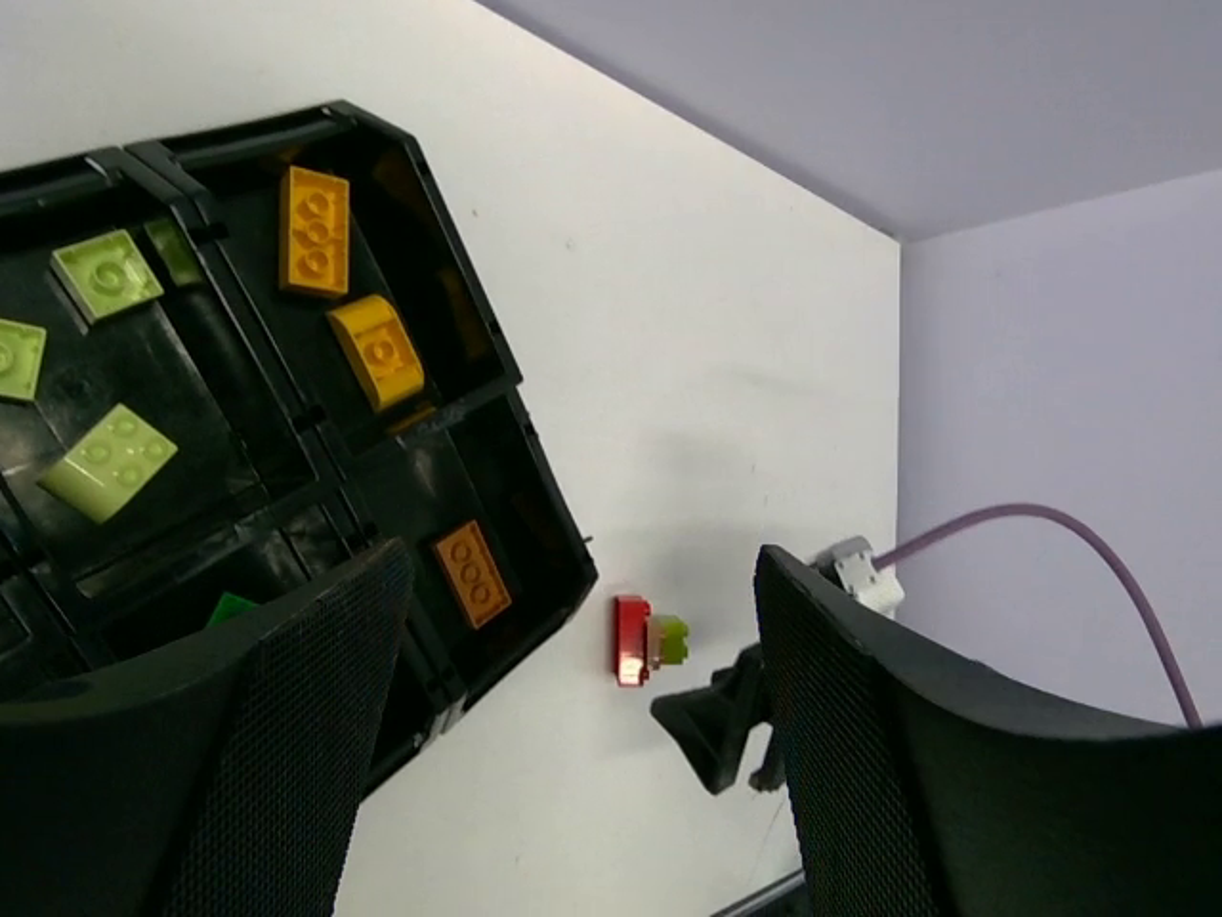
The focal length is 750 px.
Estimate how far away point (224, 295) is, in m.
0.321
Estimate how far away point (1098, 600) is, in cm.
77.4
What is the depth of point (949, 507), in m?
0.889
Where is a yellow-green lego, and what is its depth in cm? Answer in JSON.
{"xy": [121, 453], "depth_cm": 33.7}
